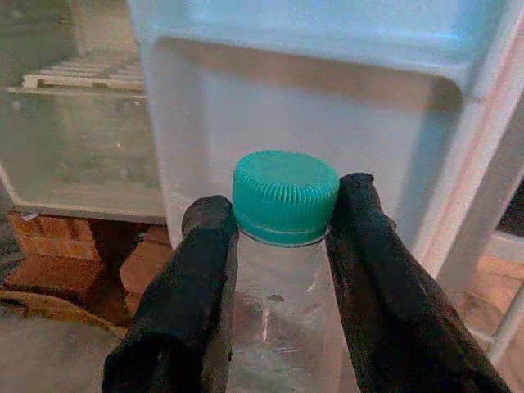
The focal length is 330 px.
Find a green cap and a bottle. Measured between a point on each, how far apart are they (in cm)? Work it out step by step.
Green cap: at (284, 190), depth ~ 8.3 cm
Bottle: at (288, 341), depth ~ 11.8 cm
Gap across the image ~ 5.4 cm
Depth gap = 11.8 - 8.3 = 3.5 cm
Total distance = sqrt(gap across the image**2 + depth gap**2) = sqrt(5.4**2 + 3.5**2) = 6.4 cm
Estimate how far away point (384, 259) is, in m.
0.067
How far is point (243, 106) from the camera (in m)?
0.405
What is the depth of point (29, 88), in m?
0.629
